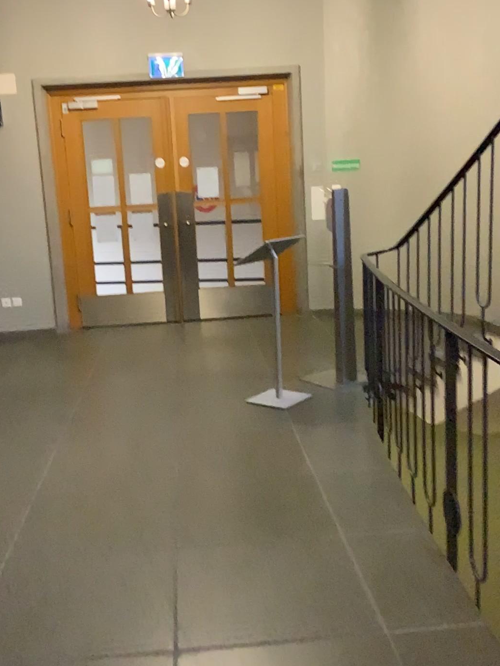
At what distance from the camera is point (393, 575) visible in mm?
2889

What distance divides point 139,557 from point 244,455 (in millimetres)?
1142

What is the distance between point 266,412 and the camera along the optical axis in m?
4.87

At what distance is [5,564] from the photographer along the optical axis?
310 centimetres

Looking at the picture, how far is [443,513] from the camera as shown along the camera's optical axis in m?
3.02

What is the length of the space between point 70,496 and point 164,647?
53.3 inches

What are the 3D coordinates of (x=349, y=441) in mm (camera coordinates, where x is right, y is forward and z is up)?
(552, 4319, -604)

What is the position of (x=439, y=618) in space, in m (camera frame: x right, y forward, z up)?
(0.63, 2.61, -0.95)

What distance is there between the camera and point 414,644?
2477 mm

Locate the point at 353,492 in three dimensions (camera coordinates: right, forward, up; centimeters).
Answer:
(48, 363, -74)

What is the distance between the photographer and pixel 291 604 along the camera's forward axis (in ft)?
8.98

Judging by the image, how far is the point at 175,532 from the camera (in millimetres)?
3307

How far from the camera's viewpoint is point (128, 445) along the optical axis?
172 inches

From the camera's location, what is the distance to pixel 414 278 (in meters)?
4.85
